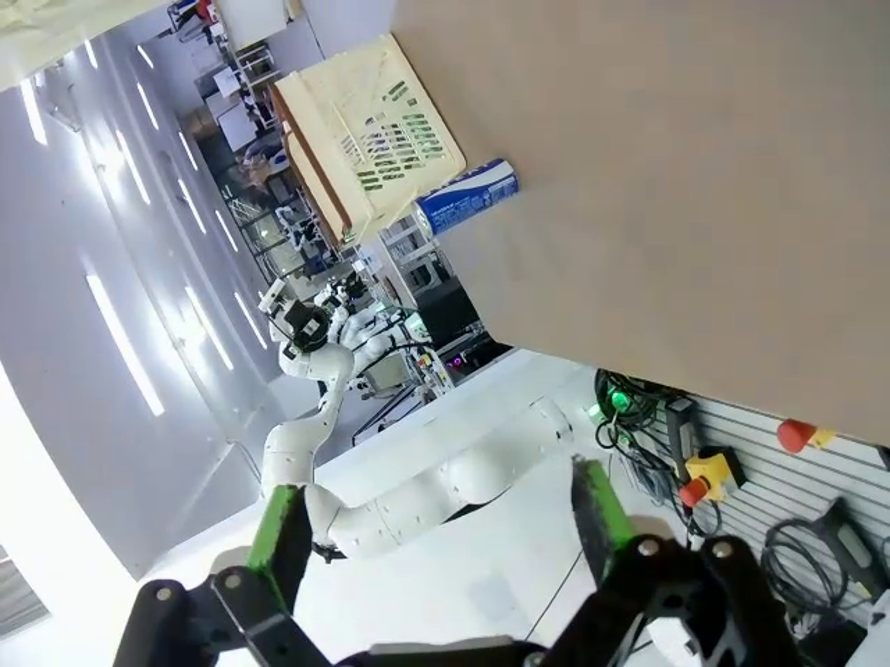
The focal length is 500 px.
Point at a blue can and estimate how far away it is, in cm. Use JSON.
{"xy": [492, 181], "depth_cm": 58.6}
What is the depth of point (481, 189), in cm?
58.4
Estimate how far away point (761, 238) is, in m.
0.301
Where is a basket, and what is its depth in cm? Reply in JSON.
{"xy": [378, 146], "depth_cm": 68.1}
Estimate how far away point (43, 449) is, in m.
1.692
